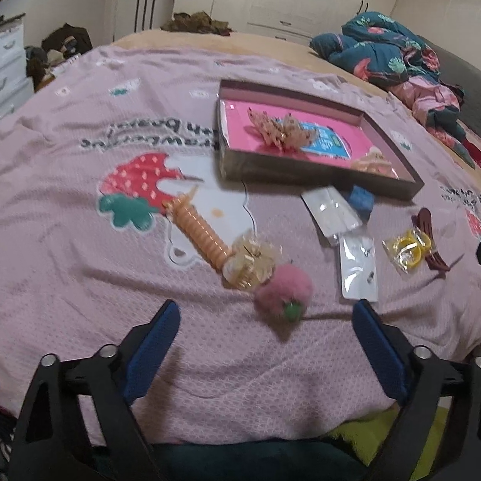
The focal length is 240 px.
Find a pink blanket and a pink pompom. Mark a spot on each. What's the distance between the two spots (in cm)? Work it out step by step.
Pink blanket: pixel (79, 262), depth ≈ 14.3 cm
Pink pompom: pixel (287, 293), depth ≈ 14.8 cm
Offset in the image plane ≈ 15.9 cm
Depth offset = 14.8 − 14.3 = 0.5 cm
Total distance = √(offset in the image plane² + depth offset²) = √(15.9² + 0.5²) = 15.9 cm
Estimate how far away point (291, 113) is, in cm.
38.0
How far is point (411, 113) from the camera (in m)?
0.839
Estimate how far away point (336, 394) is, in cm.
14.4
